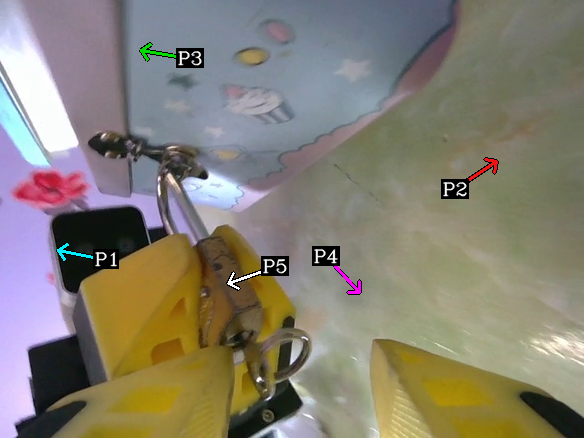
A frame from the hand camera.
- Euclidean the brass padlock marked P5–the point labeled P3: 5.9cm
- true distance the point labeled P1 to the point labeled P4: 14.9cm
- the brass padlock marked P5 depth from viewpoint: 8.9cm
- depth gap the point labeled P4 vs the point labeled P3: 11.5cm
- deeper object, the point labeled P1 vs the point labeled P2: the point labeled P1
